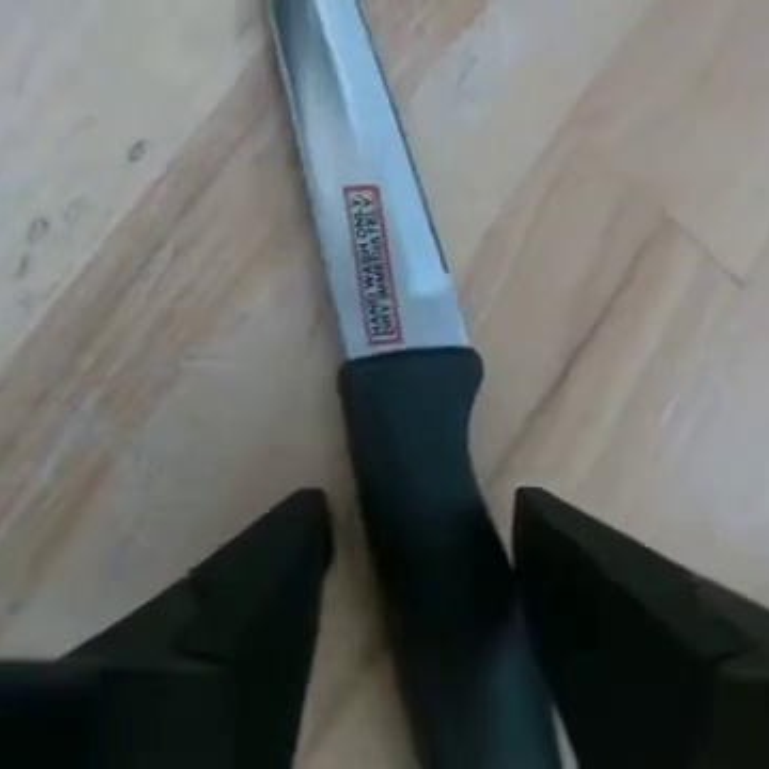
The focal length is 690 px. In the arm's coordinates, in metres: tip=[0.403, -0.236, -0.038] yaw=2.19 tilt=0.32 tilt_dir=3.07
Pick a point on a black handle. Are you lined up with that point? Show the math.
Black handle: at (421, 462)
Where the gripper would land: (406, 513)
Gap right in the picture ≈ 0.000 m
Gap up in the picture ≈ 0.010 m
Picture right, in the arm's axes = (cos(yaw), sin(yaw)) = (cos(2.19), sin(2.19)) = (-0.580, 0.814)
Picture up, in the arm's axes = (-sin(yaw), cos(yaw)) = (-0.814, -0.580)
Move = gap right × picture right + gap up × picture up = 0.000 × (-0.580, 0.814) + 0.010 × (-0.814, -0.580) = (-0.008, -0.006) m
New position = tip + move = (0.403, -0.236) + (-0.008, -0.006) = (0.395, -0.242) m
Distance to move = √((-0.008)² + (-0.006)²) = 0.010 m
Lined up (within 0.02 m)? 0.010 < 0.02, so yes
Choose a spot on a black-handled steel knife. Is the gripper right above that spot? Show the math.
Black-handled steel knife: at (394, 321)
Where the gripper would land: (406, 513)
Gap right in the picture ≈ -0.003 m
Gap up in the picture ≈ 0.030 m
Picture right, in the arm's axes = (cos(yaw), sin(yaw)) = (cos(2.19), sin(2.19)) = (-0.580, 0.814)
Picture up, in the arm's axes = (-sin(yaw), cos(yaw)) = (-0.814, -0.580)
Move = gap right × picture right + gap up × picture up = -0.003 × (-0.580, 0.814) + 0.030 × (-0.814, -0.580) = (-0.023, -0.020) m
New position = tip + move = (0.403, -0.236) + (-0.023, -0.020) = (0.380, -0.256) m
Distance to move = √((-0.023)² + (-0.020)²) = 0.030 m
Lined up (within 0.02 m)? 0.030 ≥ 0.02, so no
